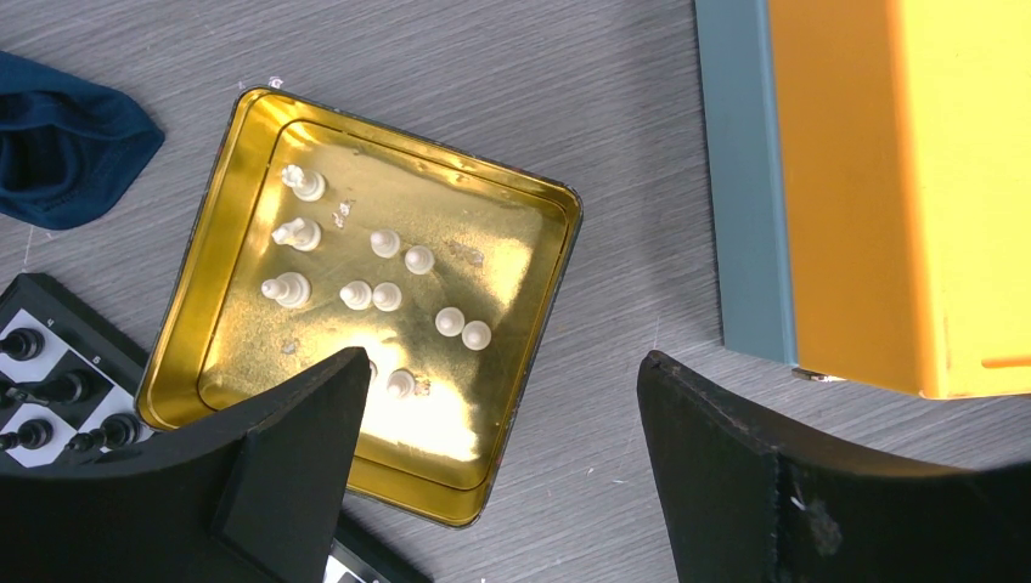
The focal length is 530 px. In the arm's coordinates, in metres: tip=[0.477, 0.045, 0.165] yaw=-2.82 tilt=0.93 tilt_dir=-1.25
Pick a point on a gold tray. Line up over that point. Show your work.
Gold tray: at (491, 215)
Spot straight below the gripper: (502, 346)
Error right in the image ≈ -0.005 m
Error up in the image ≈ 0.071 m
Image right, in the arm's axes = (cos(yaw), sin(yaw)) = (cos(-2.82), sin(-2.82)) = (-0.949, -0.316)
Image up, in the arm's axes = (-sin(yaw), cos(yaw)) = (0.316, -0.949)
Move = error right × image right + error up × image up = -0.005 × (-0.949, -0.316) + 0.071 × (0.316, -0.949) = (0.027, -0.066) m
Goal = tip + move = (0.477, 0.045) + (0.027, -0.066) = (0.504, -0.021) m
Length of the move = √(0.027² + (-0.066)²) = 0.071 m
Lined up already (within 0.02 m)? 0.071 ≥ 0.02, so no
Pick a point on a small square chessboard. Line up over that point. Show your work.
Small square chessboard: at (88, 351)
Spot straight below the gripper: (502, 346)
Error right in the image ≈ -0.220 m
Error up in the image ≈ -0.003 m
Image right, in the arm's axes = (cos(yaw), sin(yaw)) = (cos(-2.82), sin(-2.82)) = (-0.949, -0.316)
Image up, in the arm's axes = (-sin(yaw), cos(yaw)) = (0.316, -0.949)
Move = error right × image right + error up × image up = -0.220 × (-0.949, -0.316) + (-0.003) × (0.316, -0.949) = (0.208, 0.072) m
Goal = tip + move = (0.477, 0.045) + (0.208, 0.072) = (0.685, 0.117) m
Length of the move = √(0.208² + 0.072²) = 0.220 m
Lined up already (within 0.02 m)? 0.220 ≥ 0.02, so no
